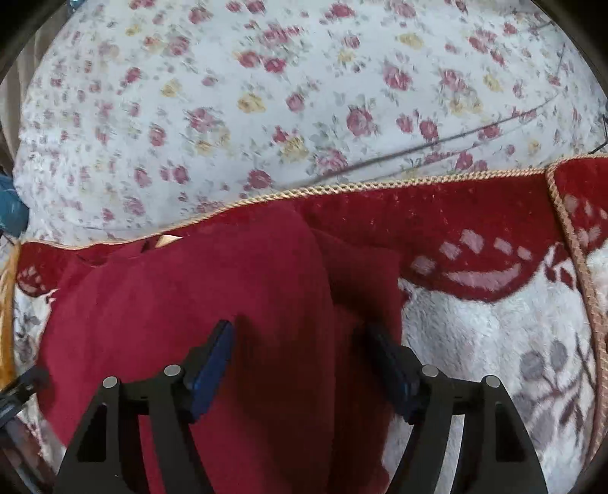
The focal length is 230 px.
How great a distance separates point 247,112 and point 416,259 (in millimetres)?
198

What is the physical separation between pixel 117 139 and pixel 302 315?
0.321 metres

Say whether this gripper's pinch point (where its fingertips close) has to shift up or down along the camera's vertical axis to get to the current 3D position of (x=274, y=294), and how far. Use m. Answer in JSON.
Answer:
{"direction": "up", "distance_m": 0.019}

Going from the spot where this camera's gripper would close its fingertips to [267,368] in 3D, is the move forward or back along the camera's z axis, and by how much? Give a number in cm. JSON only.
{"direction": "back", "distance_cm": 2.4}

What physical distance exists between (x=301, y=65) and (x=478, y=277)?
0.769 ft

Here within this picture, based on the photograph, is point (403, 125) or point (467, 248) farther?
point (403, 125)

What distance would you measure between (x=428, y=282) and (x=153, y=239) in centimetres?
30.2

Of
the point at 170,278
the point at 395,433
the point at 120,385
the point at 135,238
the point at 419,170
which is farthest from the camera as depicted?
the point at 135,238

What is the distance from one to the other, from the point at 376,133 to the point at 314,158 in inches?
2.48

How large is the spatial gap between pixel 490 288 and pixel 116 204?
43.8 cm

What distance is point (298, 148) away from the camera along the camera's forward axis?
0.201 m

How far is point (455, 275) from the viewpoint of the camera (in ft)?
0.461

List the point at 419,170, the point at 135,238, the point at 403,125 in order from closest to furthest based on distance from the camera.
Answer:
the point at 403,125, the point at 419,170, the point at 135,238

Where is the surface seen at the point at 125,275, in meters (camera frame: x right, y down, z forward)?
(-0.159, 0.012, 0.169)

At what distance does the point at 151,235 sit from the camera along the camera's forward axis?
0.278m

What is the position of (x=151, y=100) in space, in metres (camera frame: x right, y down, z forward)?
(-0.174, -0.188, 0.181)

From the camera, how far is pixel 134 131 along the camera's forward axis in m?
0.200

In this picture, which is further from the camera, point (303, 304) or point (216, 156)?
point (216, 156)

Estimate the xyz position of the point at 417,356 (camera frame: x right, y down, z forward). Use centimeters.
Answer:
(6.8, 5.5, 11.6)

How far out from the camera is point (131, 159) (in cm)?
21.9

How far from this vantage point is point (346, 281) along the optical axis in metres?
0.127

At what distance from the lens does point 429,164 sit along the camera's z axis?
19.0cm

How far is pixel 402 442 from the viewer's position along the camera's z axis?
87 mm

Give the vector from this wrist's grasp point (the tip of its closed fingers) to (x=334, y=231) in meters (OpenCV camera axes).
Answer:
(0.028, -0.062, 0.071)

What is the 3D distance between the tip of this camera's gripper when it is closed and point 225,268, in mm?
58

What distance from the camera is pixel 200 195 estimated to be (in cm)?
24.2
